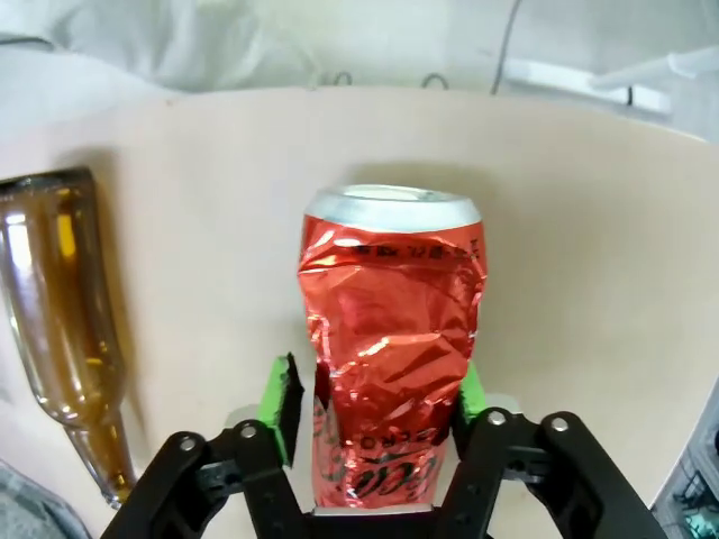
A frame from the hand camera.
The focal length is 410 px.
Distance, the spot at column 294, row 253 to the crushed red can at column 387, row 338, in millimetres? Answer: 67
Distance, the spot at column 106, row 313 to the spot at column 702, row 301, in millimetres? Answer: 278
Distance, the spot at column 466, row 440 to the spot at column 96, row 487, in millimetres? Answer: 303
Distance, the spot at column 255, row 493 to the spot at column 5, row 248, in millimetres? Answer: 140
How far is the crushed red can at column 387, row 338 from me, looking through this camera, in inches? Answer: 4.3
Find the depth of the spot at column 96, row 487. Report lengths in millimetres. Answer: 248
